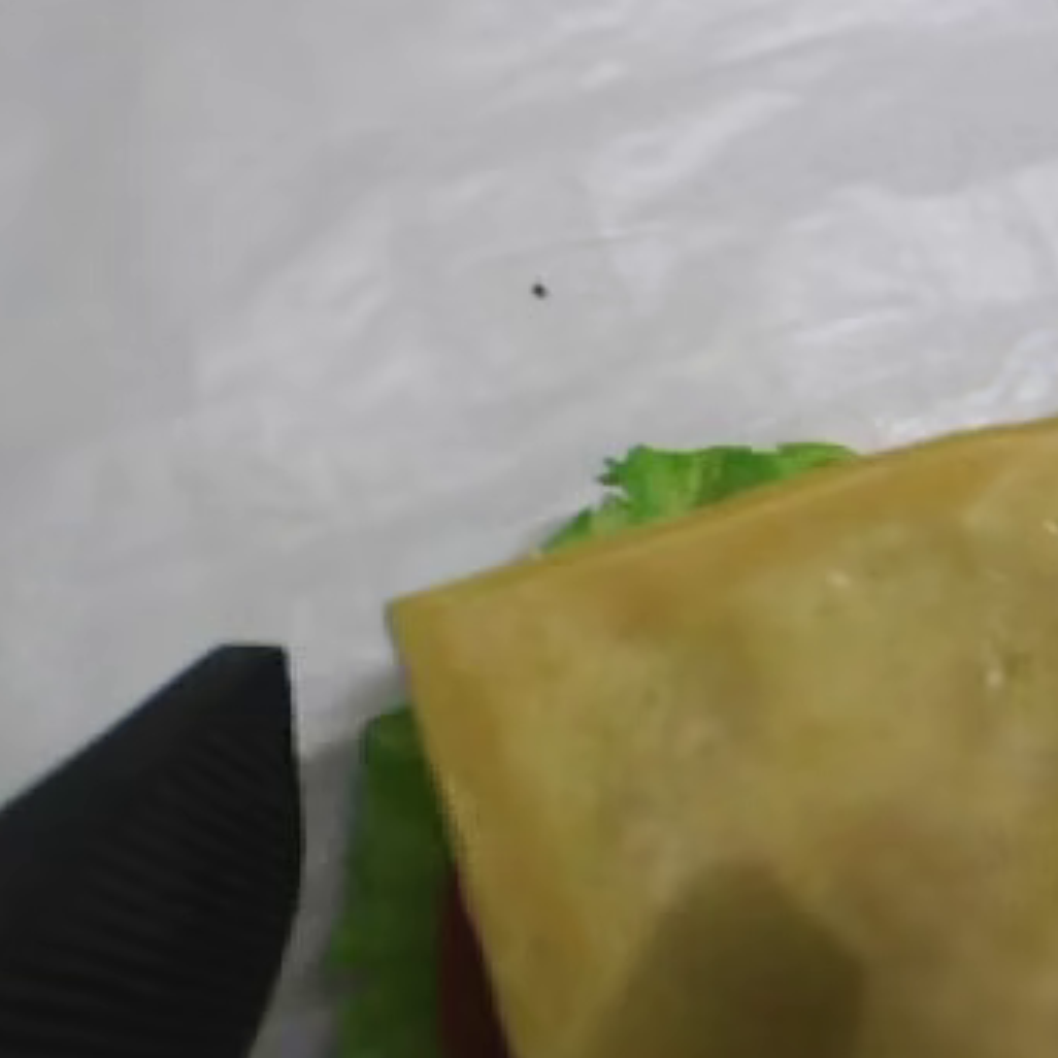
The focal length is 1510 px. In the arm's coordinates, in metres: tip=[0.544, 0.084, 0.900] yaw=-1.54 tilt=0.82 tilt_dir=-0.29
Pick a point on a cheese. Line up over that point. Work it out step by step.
Cheese: pixel (756, 747)
Where the gripper would land: (606, 789)
Offset right in the image ~ 0.015 m
Offset up in the image ~ 0.005 m
Image right, in the arm's axes = (cos(yaw), sin(yaw)) = (cos(-1.54), sin(-1.54)) = (0.031, -1.000)
Image up, in the arm's axes = (-sin(yaw), cos(yaw)) = (1.000, 0.031)
Move = offset right * image right + offset up * image up = 0.015 * (0.031, -1.000) + 0.005 * (1.000, 0.031) = (0.005, -0.015) m
New position = tip + move = (0.544, 0.084) + (0.005, -0.015) = (0.549, 0.069) m
Distance to move = sqrt(0.005**2 + (-0.015)**2) = 0.016 m
Lined up already (within 0.02 m)? 0.016 < 0.02, so yes
